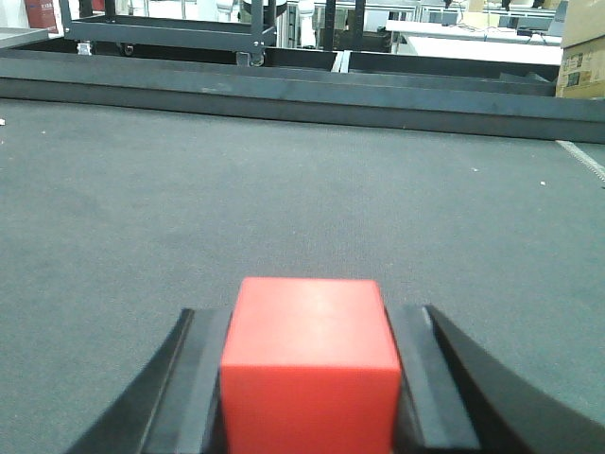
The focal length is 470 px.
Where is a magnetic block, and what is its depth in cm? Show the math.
Pixel: (311, 363)
Edge pixels: (220, 365), (401, 365)
Apparent span = 401 − 220 = 181 px
Actual span ≈ 3.4 cm
Depth = focal length × actual span ÷ apparent span = 470 × 3.4 ÷ 181 = 8.8 cm
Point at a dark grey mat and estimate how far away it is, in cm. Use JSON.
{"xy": [285, 181], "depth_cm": 67.8}
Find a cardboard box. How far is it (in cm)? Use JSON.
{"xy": [581, 61], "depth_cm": 92.2}
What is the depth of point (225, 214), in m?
0.581
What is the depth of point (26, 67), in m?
0.943
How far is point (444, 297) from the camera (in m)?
0.455
